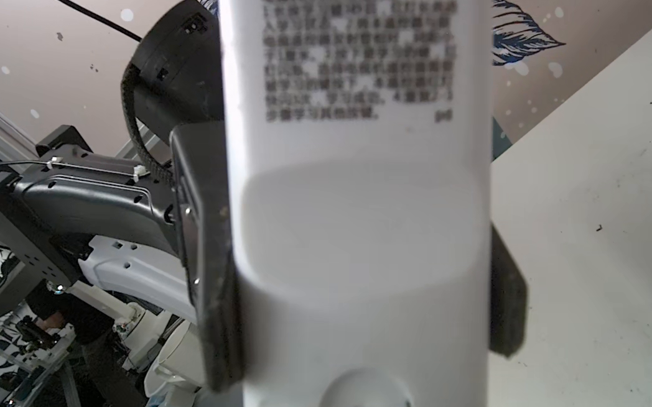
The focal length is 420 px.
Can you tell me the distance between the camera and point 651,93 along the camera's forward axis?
450 mm

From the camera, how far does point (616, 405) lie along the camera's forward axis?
27.8 centimetres

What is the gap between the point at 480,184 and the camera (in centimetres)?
6.6

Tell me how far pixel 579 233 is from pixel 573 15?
36.1cm

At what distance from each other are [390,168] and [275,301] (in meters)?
0.027

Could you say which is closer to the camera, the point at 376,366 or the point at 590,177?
the point at 376,366

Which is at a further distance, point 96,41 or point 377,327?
point 96,41

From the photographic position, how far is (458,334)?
0.068 meters

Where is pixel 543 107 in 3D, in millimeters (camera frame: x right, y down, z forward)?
(350, -143, 641)

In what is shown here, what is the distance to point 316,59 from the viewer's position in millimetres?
66

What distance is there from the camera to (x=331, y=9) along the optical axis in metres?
0.064

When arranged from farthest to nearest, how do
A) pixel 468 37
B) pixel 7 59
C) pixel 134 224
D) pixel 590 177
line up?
pixel 7 59 → pixel 590 177 → pixel 134 224 → pixel 468 37

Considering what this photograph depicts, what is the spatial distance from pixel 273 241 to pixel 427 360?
0.102 feet

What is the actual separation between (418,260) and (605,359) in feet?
1.082

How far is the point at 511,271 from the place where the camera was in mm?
74

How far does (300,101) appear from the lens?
0.219 feet

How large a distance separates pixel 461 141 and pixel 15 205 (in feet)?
1.333

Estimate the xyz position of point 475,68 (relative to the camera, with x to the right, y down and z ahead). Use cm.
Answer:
(2.4, -2.0, 6.4)

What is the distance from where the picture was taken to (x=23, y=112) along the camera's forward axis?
0.673 meters

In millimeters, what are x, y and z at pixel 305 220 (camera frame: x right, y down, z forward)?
(-3, 3, 68)

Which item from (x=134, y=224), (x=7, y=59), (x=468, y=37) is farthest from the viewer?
(x=7, y=59)
